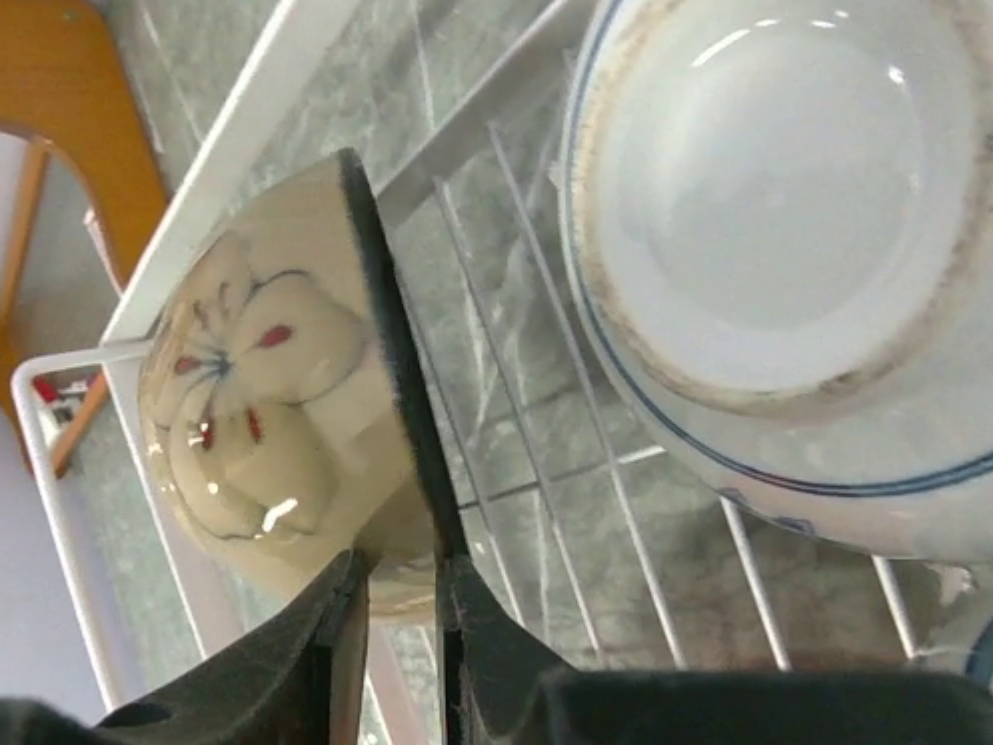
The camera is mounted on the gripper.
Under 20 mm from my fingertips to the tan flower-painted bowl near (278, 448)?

No.

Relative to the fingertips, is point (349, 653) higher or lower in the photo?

Lower.

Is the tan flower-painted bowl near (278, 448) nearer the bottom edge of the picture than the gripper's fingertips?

No.

